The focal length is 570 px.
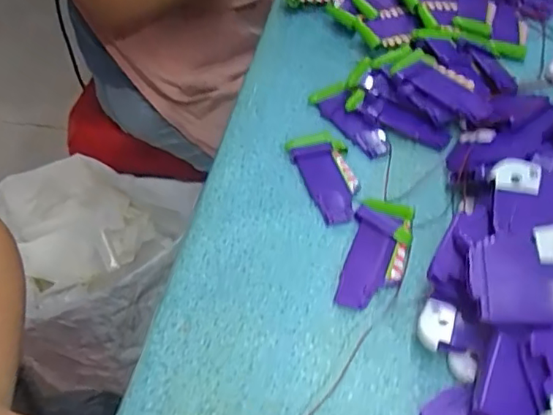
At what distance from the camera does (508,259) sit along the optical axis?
0.313 metres

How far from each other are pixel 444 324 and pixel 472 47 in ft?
0.975

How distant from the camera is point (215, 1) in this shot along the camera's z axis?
0.779 meters

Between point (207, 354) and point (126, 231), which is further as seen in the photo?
point (126, 231)

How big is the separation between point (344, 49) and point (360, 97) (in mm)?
105

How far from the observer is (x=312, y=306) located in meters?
0.369

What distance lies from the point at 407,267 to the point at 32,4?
1731mm

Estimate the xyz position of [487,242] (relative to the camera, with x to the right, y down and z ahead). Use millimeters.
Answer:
(116, 19, 314)

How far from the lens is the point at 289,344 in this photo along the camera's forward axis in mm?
349

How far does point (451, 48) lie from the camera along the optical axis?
1.693 ft

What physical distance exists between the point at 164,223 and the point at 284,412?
0.660 metres

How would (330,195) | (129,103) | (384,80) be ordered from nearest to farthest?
(330,195)
(384,80)
(129,103)

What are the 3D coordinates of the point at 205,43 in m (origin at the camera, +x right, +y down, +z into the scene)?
(-0.097, -0.225, 0.784)

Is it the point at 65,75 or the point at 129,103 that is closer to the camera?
the point at 129,103

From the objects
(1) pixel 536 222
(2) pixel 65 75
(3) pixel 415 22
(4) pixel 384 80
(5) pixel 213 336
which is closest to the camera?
(1) pixel 536 222

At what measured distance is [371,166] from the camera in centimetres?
45.2

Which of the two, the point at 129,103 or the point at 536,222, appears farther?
the point at 129,103

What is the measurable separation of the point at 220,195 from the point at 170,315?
0.350 ft

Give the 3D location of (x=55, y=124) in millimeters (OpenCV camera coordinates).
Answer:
(-702, -264, 1823)

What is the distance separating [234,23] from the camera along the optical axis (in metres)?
0.786

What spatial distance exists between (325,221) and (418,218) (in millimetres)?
68

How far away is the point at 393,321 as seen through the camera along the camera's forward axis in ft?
1.170

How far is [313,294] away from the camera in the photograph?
14.71 inches
